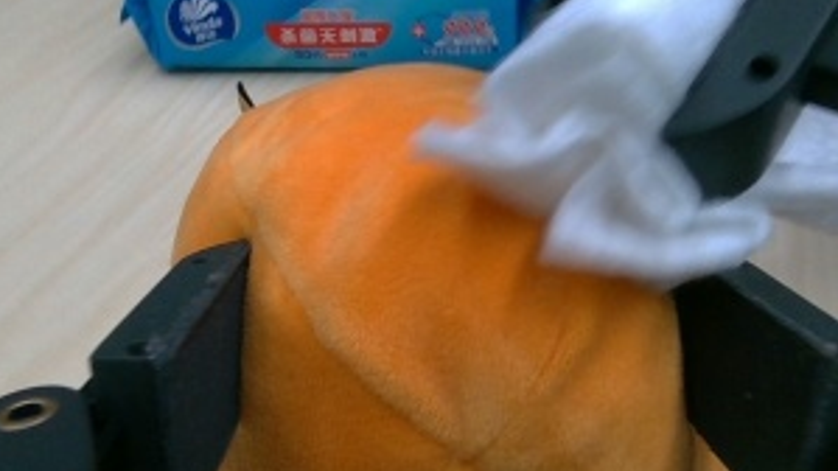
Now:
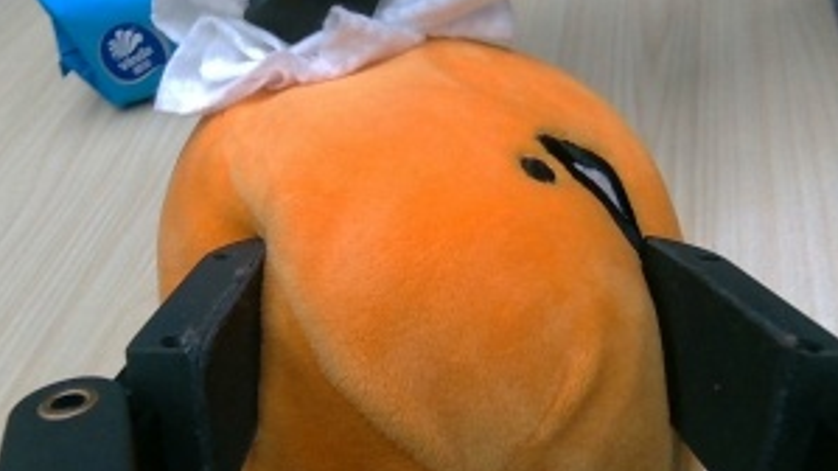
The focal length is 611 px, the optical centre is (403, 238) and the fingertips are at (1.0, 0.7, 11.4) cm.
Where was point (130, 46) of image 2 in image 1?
[201, 12]
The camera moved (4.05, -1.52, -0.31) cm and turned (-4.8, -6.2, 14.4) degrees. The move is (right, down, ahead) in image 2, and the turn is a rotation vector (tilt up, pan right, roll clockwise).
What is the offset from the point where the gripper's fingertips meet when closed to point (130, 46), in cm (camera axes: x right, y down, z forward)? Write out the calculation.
Same point in image 1: (201, 12)
Lens distortion: small
Corrected for the turn = (201, 12) rotated by (4.8, 6.2, -14.4) degrees = (211, 11)
Shift in x = 211 - 130 = 81 px
Pixels from centre = 211 - 403 = -192 px
Depth = (focal length × move right - pixels from centre × move ahead) / shift = (611 × 4.05 - (-192) × (-0.31)) / 81 = (2474.55 - 59.52) / 81 = 2415.03 / 81 = 29.8 cm
Right of the camera ≈ -13.4 cm
Down from the camera ≈ -9.5 cm
From the fingertips = (right, down, depth) - fingertips = (-13.4, -9.5, 29.8) - (1.0, 0.7, 11.4) = (-14.4, -10.2, 18.4) cm
Between the fingers? no
